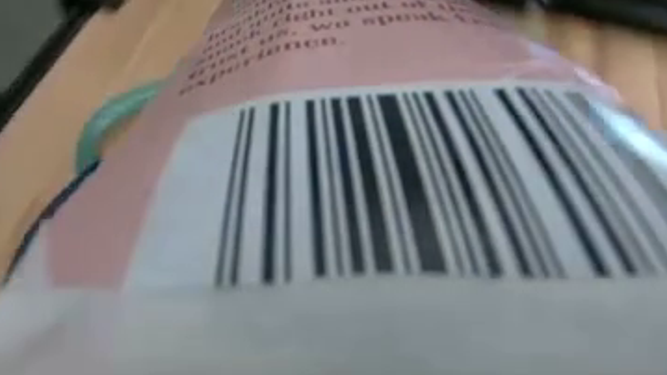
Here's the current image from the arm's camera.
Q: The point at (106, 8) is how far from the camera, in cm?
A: 58.0
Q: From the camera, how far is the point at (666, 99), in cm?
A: 62.5
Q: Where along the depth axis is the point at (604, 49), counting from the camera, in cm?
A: 66.3
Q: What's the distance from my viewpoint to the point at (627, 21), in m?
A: 0.685
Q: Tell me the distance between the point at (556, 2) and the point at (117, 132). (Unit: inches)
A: 19.0
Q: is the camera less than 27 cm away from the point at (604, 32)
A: No.
